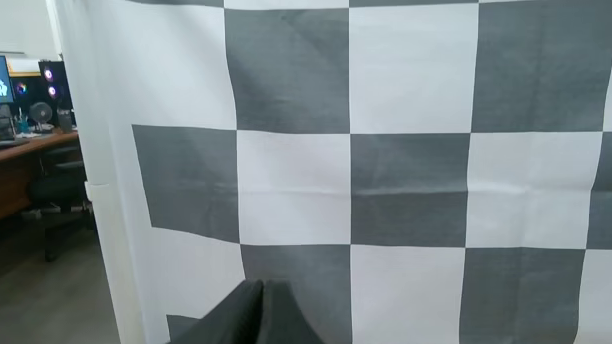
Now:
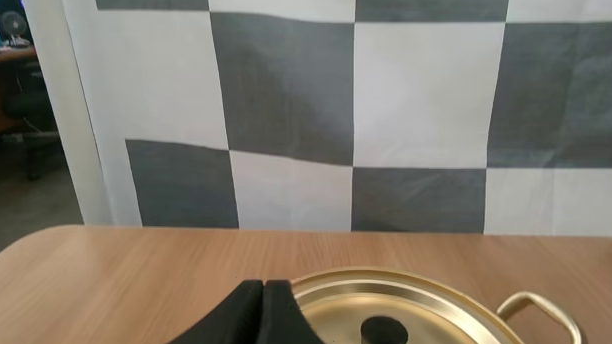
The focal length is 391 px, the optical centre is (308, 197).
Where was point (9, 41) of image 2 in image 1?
[35, 127]
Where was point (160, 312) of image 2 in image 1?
out of view
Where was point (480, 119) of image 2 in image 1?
[451, 315]
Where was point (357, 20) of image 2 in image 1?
[352, 242]
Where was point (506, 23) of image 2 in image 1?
[466, 248]
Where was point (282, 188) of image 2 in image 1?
out of view
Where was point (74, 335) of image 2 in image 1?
out of view
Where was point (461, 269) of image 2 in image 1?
out of view
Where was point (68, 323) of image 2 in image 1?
out of view
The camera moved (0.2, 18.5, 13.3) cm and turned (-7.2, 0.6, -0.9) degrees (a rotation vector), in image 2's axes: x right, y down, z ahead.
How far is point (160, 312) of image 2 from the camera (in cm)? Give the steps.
Match in image 1: out of view, so can't triangulate
Estimated depth ≈ 34.4 cm
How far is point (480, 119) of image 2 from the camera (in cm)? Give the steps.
Match in image 1: (451, 315)
Lens distortion: small
Corrected for the turn = (451, 315) rotated by (7.2, -0.6, 0.9) degrees = (441, 265)
Parallax in y = 265 − 119 = 146 px
Pixels from centre = 265 − 197 = 68 px
Depth = (focal length × move down − pixels from centre × move ahead) ÷ parallax = (391 × 18.5 − 68 × 13.3) ÷ 146 = (7233.5 − 904.4) ÷ 146 = 6329.1 ÷ 146 = 43.4 cm
